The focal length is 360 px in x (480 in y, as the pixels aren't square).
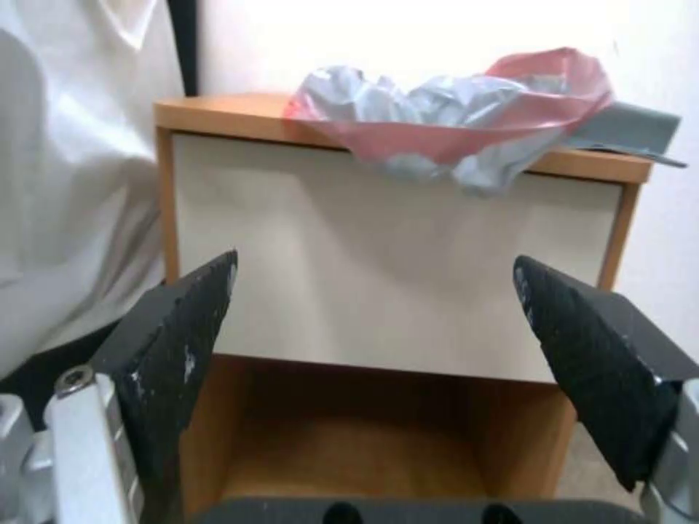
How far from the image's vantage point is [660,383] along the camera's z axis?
0.233 ft

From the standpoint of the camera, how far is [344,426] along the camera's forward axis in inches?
23.41

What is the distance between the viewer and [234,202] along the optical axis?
283 millimetres

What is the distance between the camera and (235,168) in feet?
0.913

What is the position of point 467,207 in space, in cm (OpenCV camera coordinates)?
(9.1, -3.1, 27.5)

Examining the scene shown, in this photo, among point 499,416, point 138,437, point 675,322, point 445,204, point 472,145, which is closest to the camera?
point 138,437

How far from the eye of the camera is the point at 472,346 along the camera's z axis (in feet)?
1.015

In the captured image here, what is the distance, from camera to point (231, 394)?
0.519 m

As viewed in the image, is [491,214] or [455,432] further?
[455,432]

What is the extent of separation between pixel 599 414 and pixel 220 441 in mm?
477

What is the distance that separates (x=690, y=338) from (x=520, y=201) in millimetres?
668

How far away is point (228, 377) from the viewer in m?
0.502

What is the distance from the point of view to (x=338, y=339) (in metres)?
0.309

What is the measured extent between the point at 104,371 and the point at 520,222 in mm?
278

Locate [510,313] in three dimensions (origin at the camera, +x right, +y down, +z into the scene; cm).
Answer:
(13.6, 3.3, 30.1)

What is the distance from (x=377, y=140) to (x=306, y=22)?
15.84 inches

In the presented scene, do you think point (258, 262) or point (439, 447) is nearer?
point (258, 262)

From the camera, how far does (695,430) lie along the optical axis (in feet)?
0.218

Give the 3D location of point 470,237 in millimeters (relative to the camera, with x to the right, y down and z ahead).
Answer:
(96, -14, 282)

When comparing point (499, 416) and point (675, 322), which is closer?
point (499, 416)

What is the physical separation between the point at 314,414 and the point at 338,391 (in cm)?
6.6

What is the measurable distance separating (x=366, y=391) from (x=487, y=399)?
0.221 metres

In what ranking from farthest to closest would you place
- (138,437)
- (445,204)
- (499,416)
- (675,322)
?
(675,322)
(499,416)
(445,204)
(138,437)
